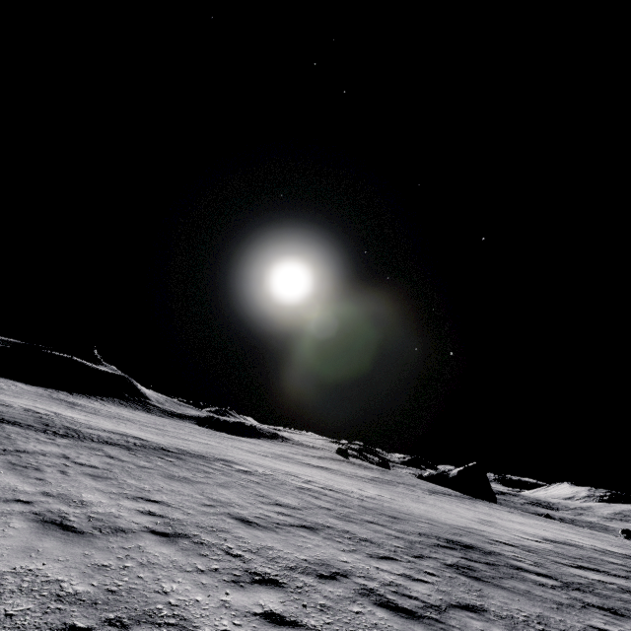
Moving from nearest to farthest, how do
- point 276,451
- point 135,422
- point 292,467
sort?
point 292,467
point 135,422
point 276,451

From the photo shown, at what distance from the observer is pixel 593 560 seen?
15.2 meters

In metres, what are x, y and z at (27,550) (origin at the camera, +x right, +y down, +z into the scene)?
(-3.91, 3.19, 4.28)

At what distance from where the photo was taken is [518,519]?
89.7 feet

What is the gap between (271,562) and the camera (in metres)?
5.85

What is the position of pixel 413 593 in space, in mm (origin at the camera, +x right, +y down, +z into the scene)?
(1885, 5333, 6062)

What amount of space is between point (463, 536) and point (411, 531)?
131 inches

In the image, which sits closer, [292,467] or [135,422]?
[292,467]

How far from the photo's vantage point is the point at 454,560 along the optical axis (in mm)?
9078

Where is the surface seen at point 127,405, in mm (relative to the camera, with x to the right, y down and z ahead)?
(-30584, 14690, 51375)

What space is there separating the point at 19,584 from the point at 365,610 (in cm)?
462

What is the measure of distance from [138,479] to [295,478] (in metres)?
10.6

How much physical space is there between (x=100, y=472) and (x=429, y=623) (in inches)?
355

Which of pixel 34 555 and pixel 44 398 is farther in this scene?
pixel 44 398

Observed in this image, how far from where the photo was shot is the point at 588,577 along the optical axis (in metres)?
11.2

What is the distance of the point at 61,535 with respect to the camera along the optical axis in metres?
4.91

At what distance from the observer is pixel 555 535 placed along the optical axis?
21.7 meters

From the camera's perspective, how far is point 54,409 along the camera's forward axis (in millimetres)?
23172

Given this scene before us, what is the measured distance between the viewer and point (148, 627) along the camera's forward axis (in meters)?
3.40

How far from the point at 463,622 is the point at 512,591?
139 inches

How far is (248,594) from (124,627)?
70.7 inches

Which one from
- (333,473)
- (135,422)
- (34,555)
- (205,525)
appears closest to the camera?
(34,555)

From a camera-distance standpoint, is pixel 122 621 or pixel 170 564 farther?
pixel 170 564
